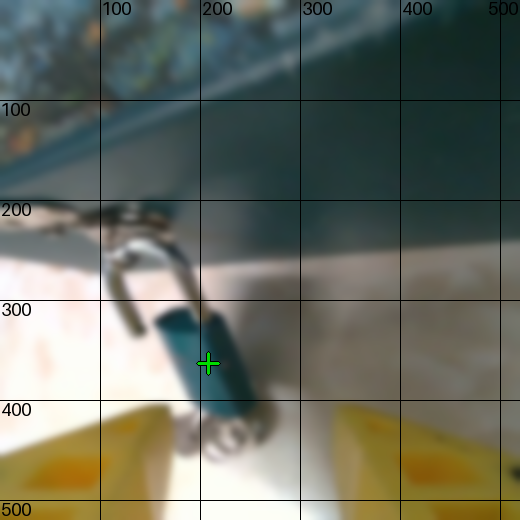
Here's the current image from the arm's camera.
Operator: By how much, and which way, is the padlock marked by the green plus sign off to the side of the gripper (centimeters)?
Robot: 1.0 left
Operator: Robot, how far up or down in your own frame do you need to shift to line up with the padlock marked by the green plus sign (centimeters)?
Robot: 0.9 up
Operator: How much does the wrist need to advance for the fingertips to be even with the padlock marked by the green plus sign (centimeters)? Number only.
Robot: 1.0
